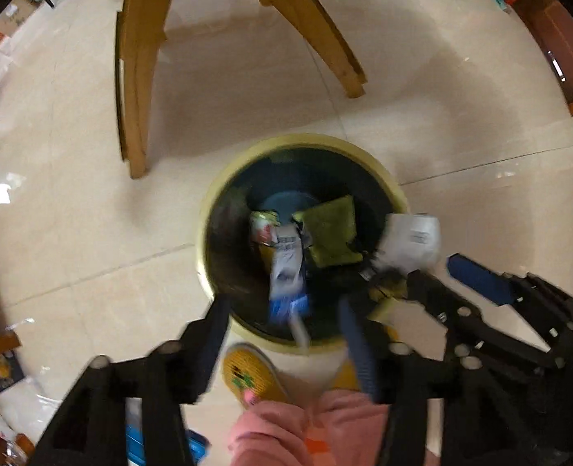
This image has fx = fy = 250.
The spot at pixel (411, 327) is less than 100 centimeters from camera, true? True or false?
true
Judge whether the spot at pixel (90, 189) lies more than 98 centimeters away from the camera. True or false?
false
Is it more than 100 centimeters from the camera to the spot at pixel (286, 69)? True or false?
false
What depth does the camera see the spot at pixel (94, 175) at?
The camera is 46.9 centimeters from the spot at pixel (94, 175).
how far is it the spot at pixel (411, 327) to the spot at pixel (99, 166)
Around 84.1 centimeters.
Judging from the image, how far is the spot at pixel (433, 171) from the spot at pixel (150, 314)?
Straight line: 72.7 centimeters.
